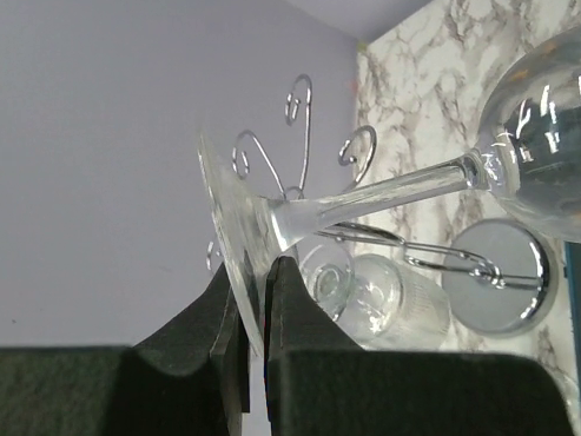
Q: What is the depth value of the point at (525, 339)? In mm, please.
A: 535 mm
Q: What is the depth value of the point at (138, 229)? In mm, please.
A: 634 mm
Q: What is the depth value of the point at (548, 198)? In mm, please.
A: 135 mm
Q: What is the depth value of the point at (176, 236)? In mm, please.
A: 665 mm
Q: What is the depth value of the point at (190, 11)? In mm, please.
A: 745 mm
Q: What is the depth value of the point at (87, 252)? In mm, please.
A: 591 mm
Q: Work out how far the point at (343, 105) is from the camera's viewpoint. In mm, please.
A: 907 mm
